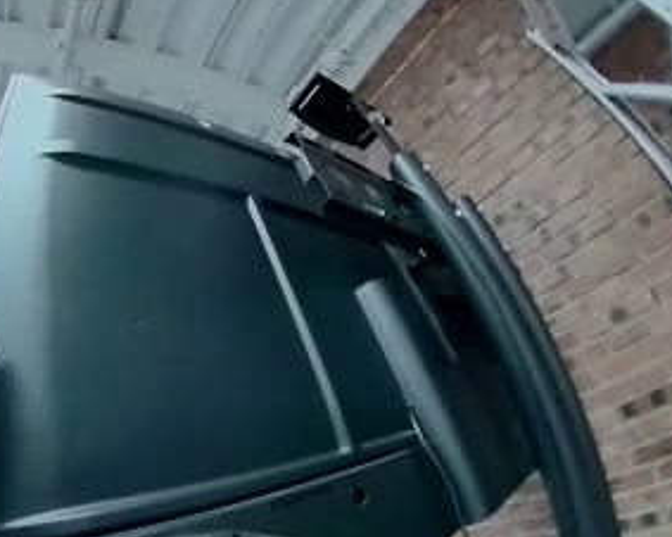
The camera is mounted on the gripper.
**Question:** Which one is farther, camera-wise: the spot at 357,91 or the spot at 492,136?
**Answer:** That would be the spot at 357,91.

**Question:** From the camera's viewpoint, is the spot at 127,177 closer in than the spot at 495,224? Yes or no?
**Answer:** Yes.

**Question:** Tell me the distance between the camera and the spot at 27,331.
**Answer:** 0.174 metres.

**Question:** Tell me whether the spot at 466,421 is closer to the camera than the spot at 514,212. Yes or no?
**Answer:** Yes.

**Question:** Estimate the true distance between the spot at 495,224 and the spot at 466,421.
**Answer:** Close to 0.911 metres.

**Question:** So how far is the spot at 492,136 from the spot at 27,331?
**Answer:** Looks like 1.347 metres.

**Question:** Distance, the spot at 127,177 to the spot at 357,91?
**Answer:** I get 1.530 metres.

